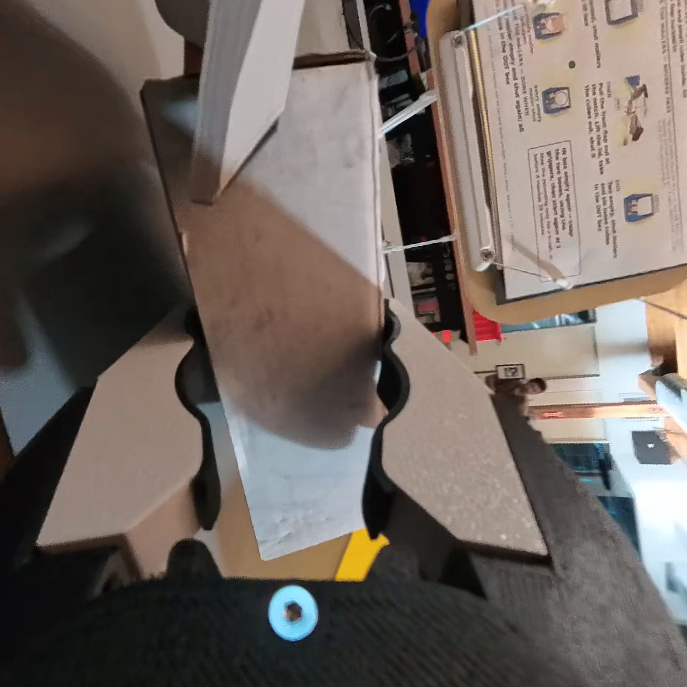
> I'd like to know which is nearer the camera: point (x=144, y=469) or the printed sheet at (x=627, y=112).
point (x=144, y=469)
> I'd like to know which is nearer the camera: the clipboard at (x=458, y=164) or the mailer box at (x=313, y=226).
the mailer box
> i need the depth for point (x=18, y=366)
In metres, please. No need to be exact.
0.12 metres
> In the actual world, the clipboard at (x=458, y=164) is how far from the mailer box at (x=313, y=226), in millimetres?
345 millimetres
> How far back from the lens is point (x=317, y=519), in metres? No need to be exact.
0.15 metres
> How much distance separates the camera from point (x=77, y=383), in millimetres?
137 millimetres
